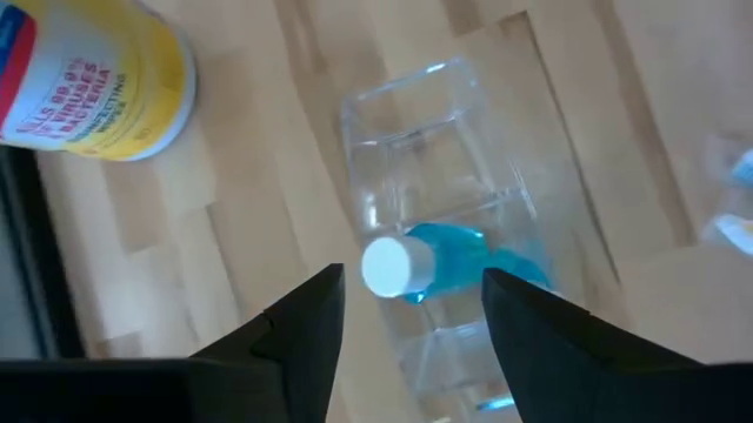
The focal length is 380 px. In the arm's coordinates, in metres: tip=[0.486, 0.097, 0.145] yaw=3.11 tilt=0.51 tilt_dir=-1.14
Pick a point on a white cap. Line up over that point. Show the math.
White cap: at (398, 256)
Where the gripper would land: (433, 274)
Offset right in the image ~ -0.012 m
Offset up in the image ~ 0.008 m
Image right, in the arm's axes = (cos(yaw), sin(yaw)) = (cos(3.11), sin(3.11)) = (-1.000, 0.032)
Image up, in the arm's axes = (-sin(yaw), cos(yaw)) = (-0.032, -1.000)
Move = offset right * image right + offset up * image up = -0.012 * (-1.000, 0.032) + 0.008 * (-0.032, -1.000) = (0.012, -0.008) m
Goal = tip + move = (0.486, 0.097) + (0.012, -0.008) = (0.498, 0.089) m
Length of the move = sqrt(0.012**2 + (-0.008)**2) = 0.014 m
Lined up before the move (within 0.02 m)? 0.014 < 0.02, so yes
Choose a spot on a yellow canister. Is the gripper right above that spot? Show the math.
Yellow canister: at (98, 71)
Where the gripper would land: (433, 274)
Offset right in the image ~ -0.165 m
Offset up in the image ~ 0.102 m
Image right, in the arm's axes = (cos(yaw), sin(yaw)) = (cos(3.11), sin(3.11)) = (-1.000, 0.032)
Image up, in the arm's axes = (-sin(yaw), cos(yaw)) = (-0.032, -1.000)
Move = offset right * image right + offset up * image up = -0.165 * (-1.000, 0.032) + 0.102 * (-0.032, -1.000) = (0.162, -0.107) m
Goal = tip + move = (0.486, 0.097) + (0.162, -0.107) = (0.648, -0.010) m
Length of the move = sqrt(0.162**2 + (-0.107)**2) = 0.194 m
Lined up (within 0.02 m)? 0.194 >= 0.02, so no
